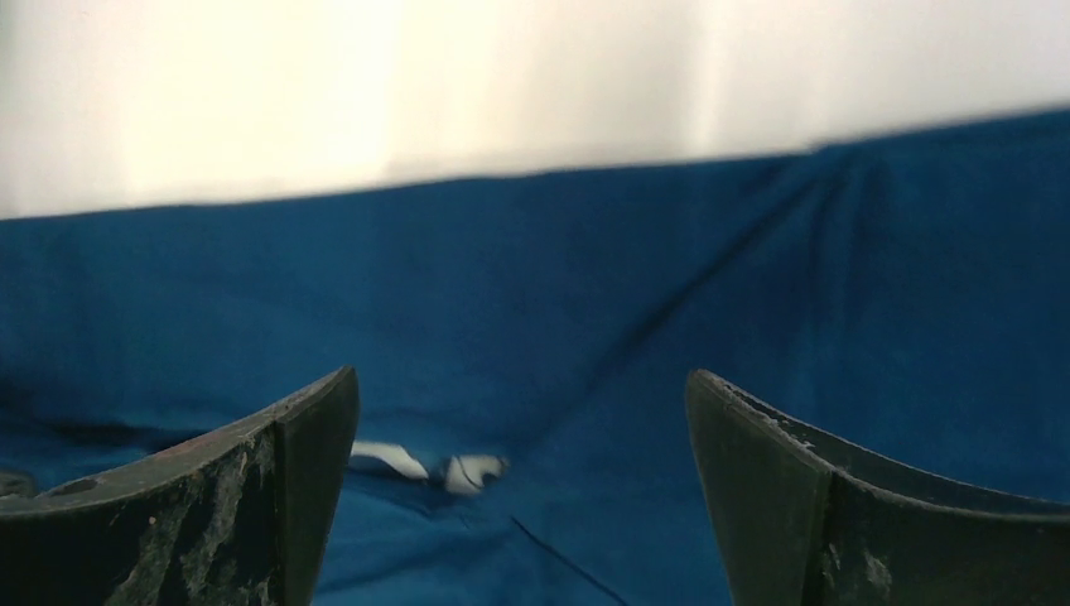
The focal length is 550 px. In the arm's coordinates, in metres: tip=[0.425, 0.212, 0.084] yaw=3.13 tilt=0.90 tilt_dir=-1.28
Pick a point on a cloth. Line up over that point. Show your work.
Cloth: at (844, 272)
Where the gripper would land: (577, 358)
Offset right in the image ≈ 0.088 m
Offset up in the image ≈ 0.032 m
Image right, in the arm's axes = (cos(yaw), sin(yaw)) = (cos(3.13), sin(3.13)) = (-1.000, 0.012)
Image up, in the arm's axes = (-sin(yaw), cos(yaw)) = (-0.012, -1.000)
Move = offset right × image right + offset up × image up = 0.088 × (-1.000, 0.012) + 0.032 × (-0.012, -1.000) = (-0.088, -0.031) m
Goal = tip + move = (0.425, 0.212) + (-0.088, -0.031) = (0.337, 0.181) m
Distance to move = √((-0.088)² + (-0.031)²) = 0.093 m
Lined up to begin with (within 0.02 m)? 0.093 ≥ 0.02, so no
